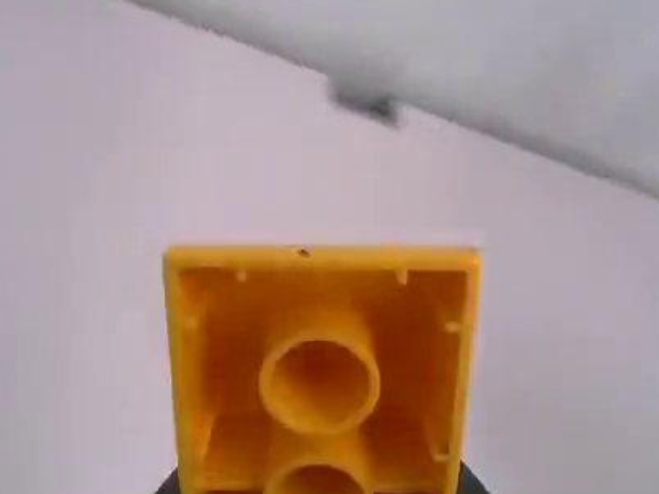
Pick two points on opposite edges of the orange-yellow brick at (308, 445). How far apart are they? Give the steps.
Physical size ≈ 3.3 cm
Opposite edges: (176, 445), (462, 445)
Size in the image = 462 − 176 = 286 px
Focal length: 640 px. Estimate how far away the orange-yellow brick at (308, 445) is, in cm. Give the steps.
Distance from the camera = focal length × physical size ÷ size in the image = 640 × 3.3 ÷ 286 = 7.4 cm
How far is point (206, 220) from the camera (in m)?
0.38
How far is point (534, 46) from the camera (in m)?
0.51
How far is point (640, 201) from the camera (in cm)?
66.9
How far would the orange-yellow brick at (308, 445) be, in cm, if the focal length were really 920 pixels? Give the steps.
Distance from the camera = focal length × physical size ÷ size in the image = 920 × 3.3 ÷ 286 = 10.6 cm
